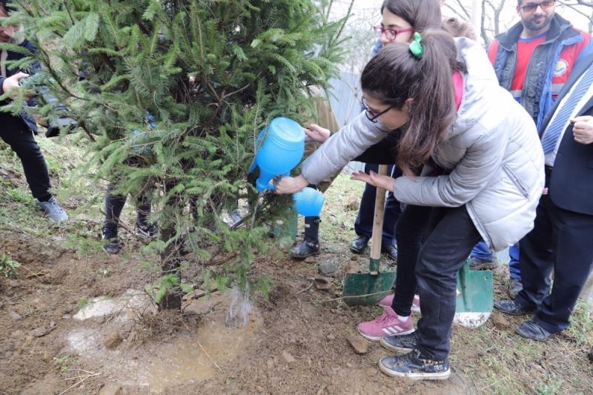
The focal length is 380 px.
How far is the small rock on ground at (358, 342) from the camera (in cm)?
238.9
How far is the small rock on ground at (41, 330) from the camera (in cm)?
218.4
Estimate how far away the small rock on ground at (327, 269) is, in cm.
326.2
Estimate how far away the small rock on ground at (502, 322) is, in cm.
288.1
